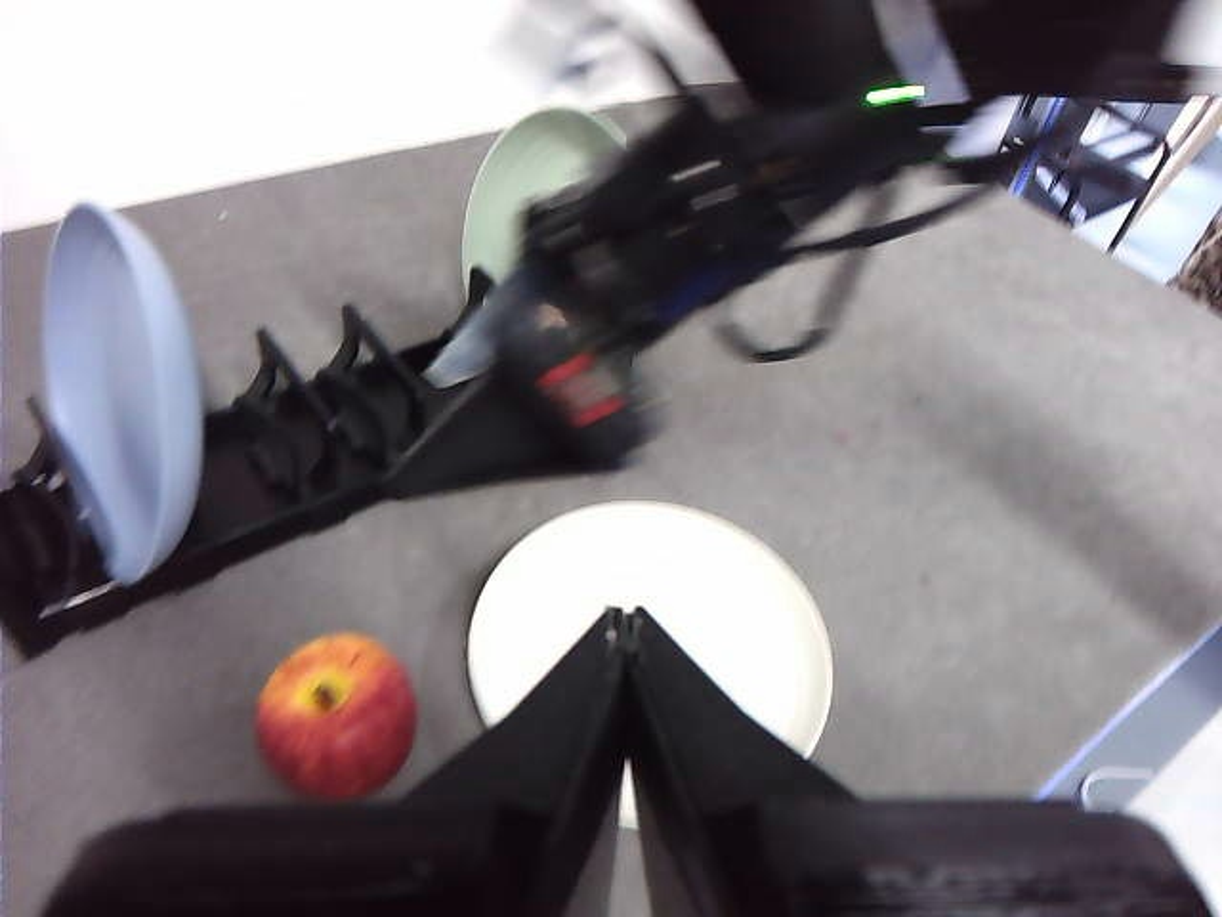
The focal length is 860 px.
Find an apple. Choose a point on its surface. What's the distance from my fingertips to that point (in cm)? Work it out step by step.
Where the fingertips would meet: pixel (632, 667), depth ≈ 12.3 cm
Apple: pixel (340, 715), depth ≈ 39.3 cm
Forward = object depth − fingertip depth = 39.3 − 12.3 = 27.0 cm
Right of the fingertips ≈ -12.9 cm
Down from the fingertips ≈ 8.6 cm
Total distance = √(forward² + right² + down²) = √(27.0² + (-12.9)² + 8.6²) = 31.1 cm
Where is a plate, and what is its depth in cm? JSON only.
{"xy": [736, 614], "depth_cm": 52.9}
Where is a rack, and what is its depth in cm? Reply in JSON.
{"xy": [287, 459], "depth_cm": 54.5}
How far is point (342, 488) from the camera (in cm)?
53.7
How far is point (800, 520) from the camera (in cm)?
59.5
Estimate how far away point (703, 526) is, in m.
0.569
